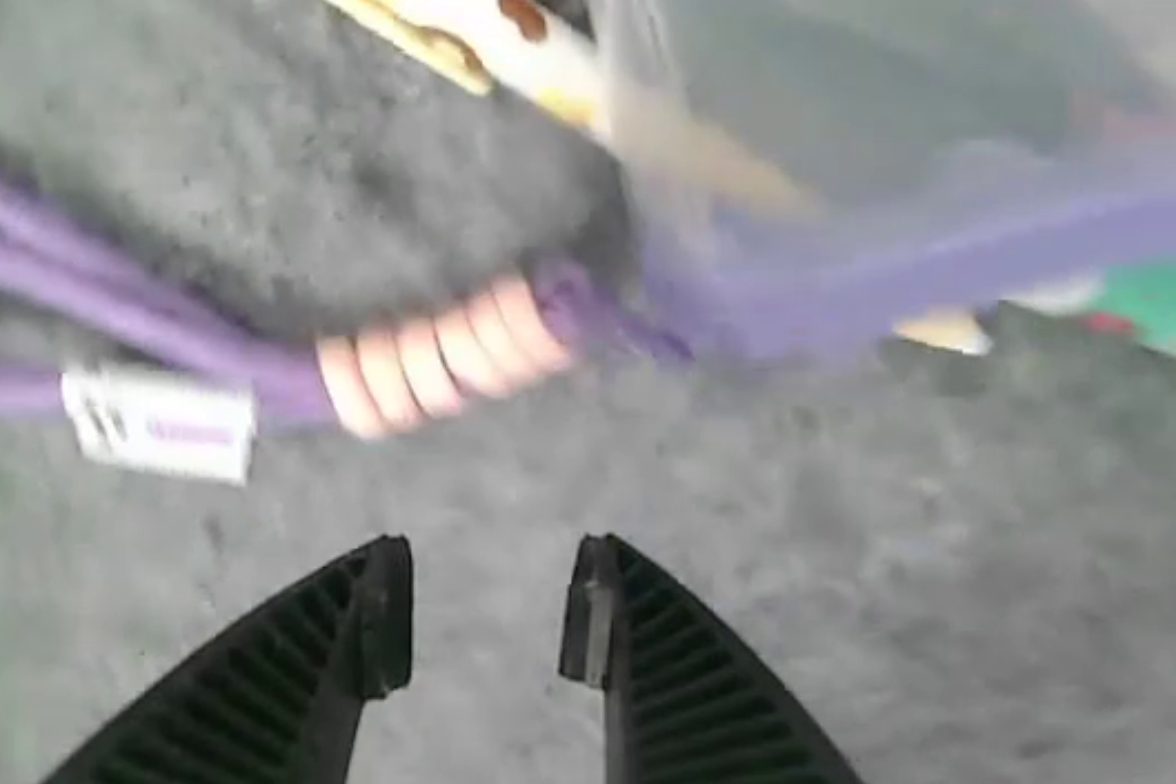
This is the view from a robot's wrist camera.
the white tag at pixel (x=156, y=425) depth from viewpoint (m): 0.172
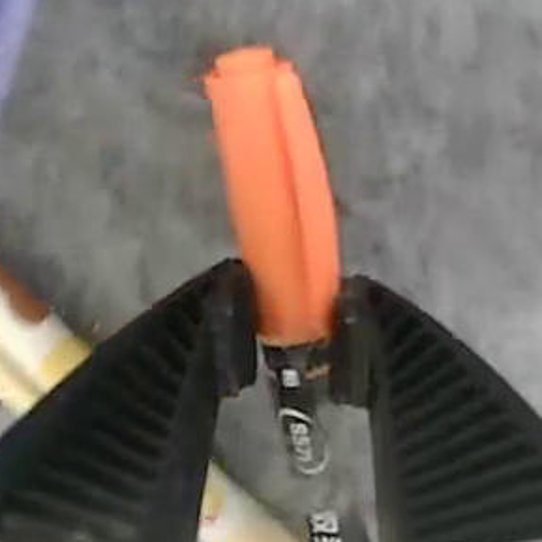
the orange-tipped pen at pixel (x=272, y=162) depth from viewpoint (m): 0.117
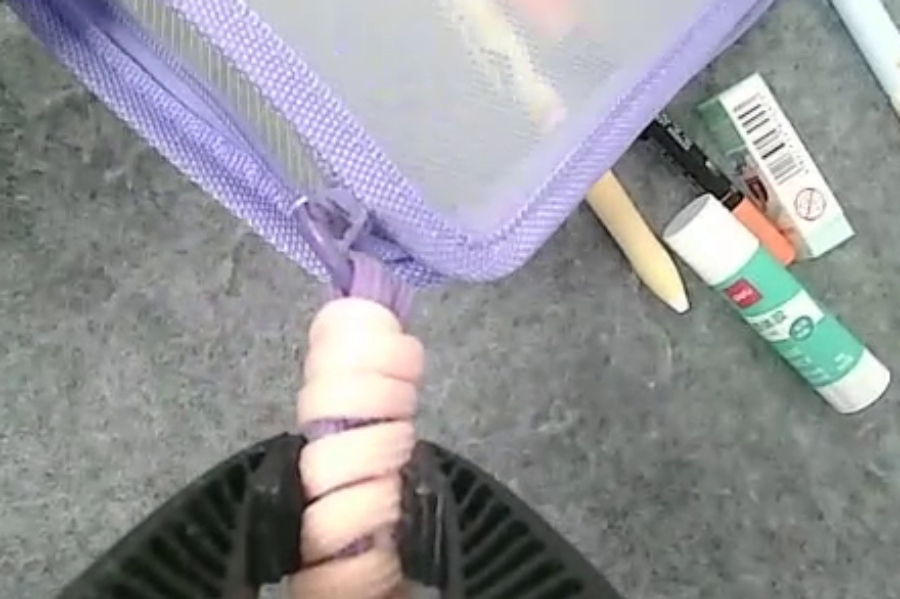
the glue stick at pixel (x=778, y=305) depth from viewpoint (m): 0.279
